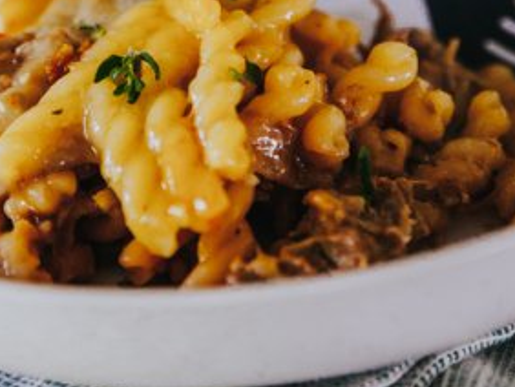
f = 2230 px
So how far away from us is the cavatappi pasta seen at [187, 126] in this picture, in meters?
about 0.409 m
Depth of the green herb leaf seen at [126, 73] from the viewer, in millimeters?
about 420 mm
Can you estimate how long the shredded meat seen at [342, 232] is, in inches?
about 1.4 in
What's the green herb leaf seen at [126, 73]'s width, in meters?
about 0.012 m
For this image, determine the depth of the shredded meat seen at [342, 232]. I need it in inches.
about 15.6 in
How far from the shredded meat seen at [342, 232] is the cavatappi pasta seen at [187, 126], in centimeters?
about 3.5 cm
